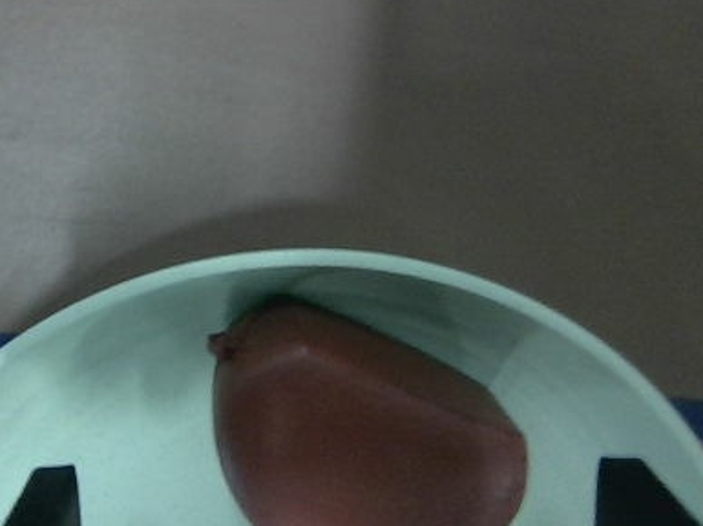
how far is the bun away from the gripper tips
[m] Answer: 0.011
